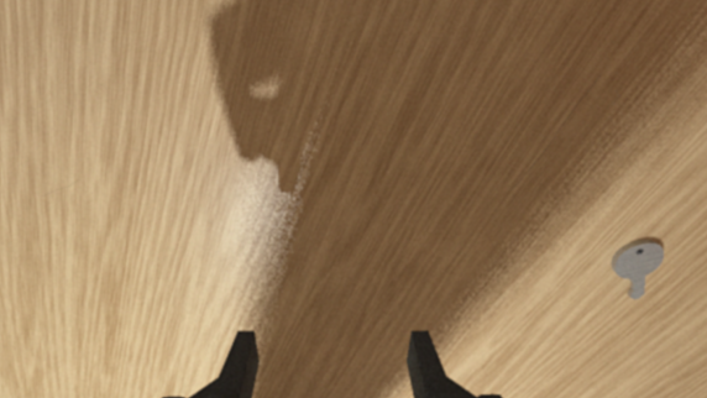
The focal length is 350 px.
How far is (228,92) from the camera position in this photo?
15.8cm

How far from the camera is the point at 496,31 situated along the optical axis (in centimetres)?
14.9

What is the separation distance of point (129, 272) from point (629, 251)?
28.9cm

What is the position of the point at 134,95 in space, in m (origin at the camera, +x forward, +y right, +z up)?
(0.157, -0.100, 0.047)

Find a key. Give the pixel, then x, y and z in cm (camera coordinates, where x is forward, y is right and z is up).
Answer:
(637, 263), at (20.7, 16.1, -3.7)

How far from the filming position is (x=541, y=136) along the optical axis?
0.565 feet

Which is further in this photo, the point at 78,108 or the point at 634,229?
the point at 634,229

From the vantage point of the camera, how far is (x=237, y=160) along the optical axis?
0.571ft

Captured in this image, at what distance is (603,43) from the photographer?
153 mm

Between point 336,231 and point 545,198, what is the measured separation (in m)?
0.112

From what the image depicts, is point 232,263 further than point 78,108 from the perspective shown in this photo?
Yes

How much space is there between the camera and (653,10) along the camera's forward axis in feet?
0.483

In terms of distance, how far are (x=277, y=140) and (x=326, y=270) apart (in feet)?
0.275

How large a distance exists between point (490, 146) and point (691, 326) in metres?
0.200

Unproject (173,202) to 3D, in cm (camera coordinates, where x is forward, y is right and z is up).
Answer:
(18.5, -9.6, -0.2)

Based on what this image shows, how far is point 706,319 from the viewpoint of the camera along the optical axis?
0.774 feet

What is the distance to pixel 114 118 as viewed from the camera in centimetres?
16.2
